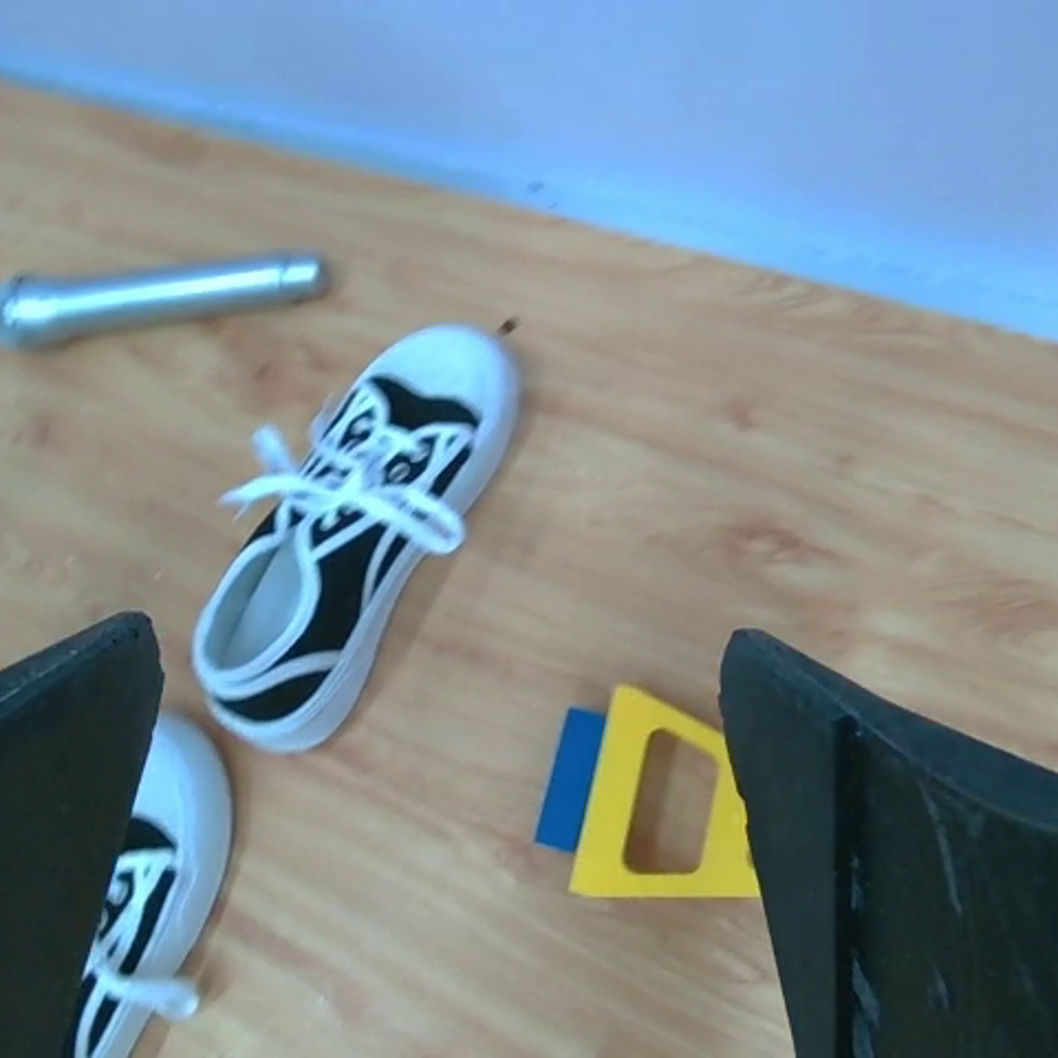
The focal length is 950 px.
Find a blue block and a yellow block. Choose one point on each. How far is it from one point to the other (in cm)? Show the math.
Blue block: pixel (583, 728), depth ~ 44.4 cm
Yellow block: pixel (642, 715), depth ~ 44.1 cm
Gap in the image plane ~ 2.8 cm
Depth gap = 44.4 - 44.1 = 0.3 cm
Total distance = sqrt(gap in the image plane**2 + depth gap**2) = sqrt(2.8**2 + 0.3**2) = 2.8 cm
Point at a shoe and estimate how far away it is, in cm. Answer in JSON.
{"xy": [375, 497], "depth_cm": 46.6}
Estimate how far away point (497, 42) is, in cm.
48.6
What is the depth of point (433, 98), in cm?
55.4
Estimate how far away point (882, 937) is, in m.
0.09
